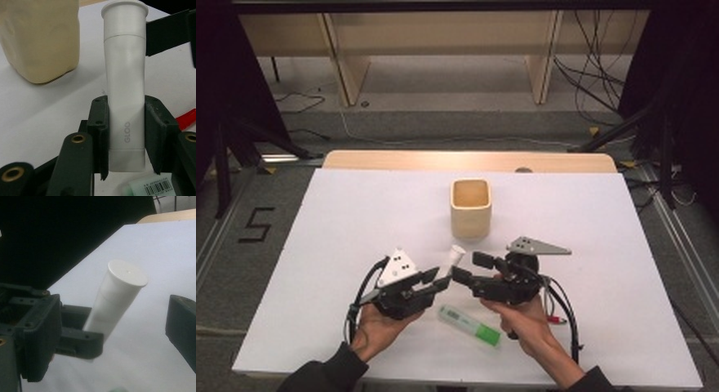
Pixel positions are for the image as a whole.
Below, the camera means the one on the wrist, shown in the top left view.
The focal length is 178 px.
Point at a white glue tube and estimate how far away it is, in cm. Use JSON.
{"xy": [124, 82], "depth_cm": 8.0}
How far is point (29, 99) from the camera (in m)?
0.219
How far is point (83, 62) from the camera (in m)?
0.288
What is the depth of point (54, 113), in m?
0.210
